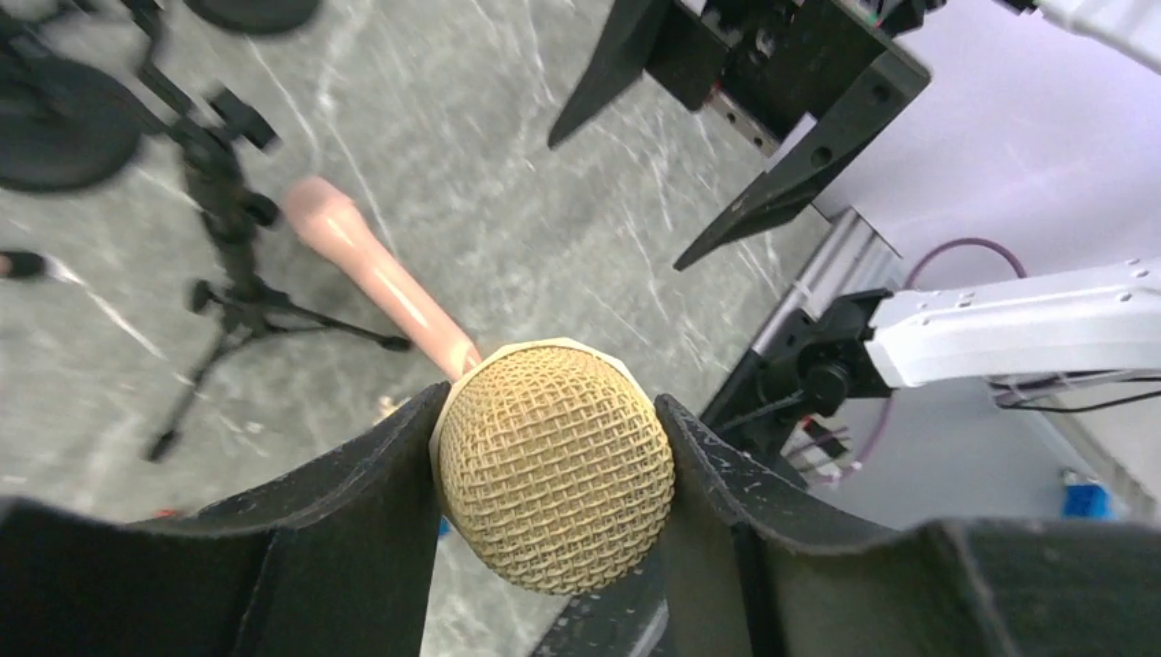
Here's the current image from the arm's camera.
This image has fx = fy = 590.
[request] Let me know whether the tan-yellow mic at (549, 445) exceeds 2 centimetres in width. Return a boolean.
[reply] True
